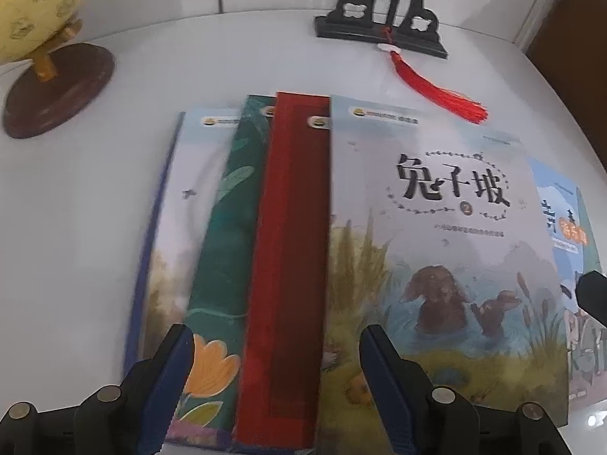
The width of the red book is 3.8 cm.
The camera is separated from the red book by 15.5 cm.
